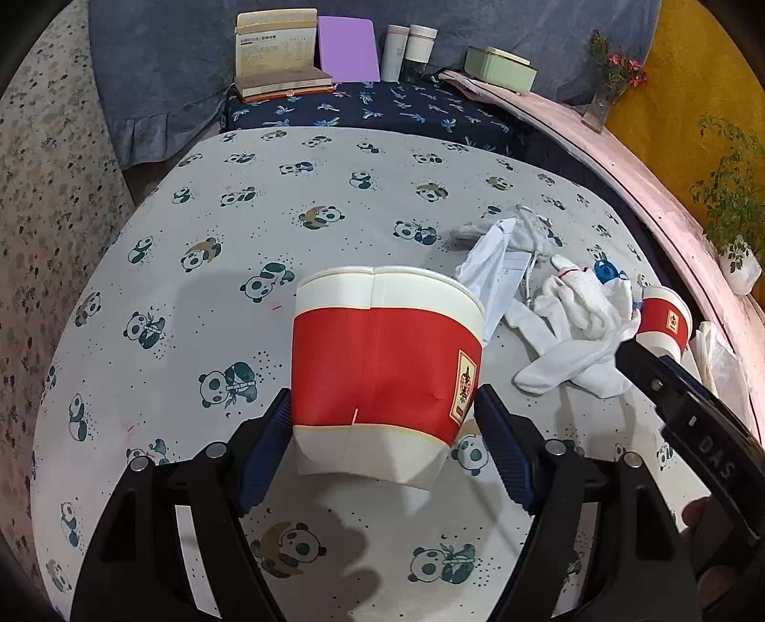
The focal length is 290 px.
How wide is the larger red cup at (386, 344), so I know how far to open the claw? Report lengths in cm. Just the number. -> 7.2
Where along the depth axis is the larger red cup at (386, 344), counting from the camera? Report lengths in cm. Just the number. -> 10.3
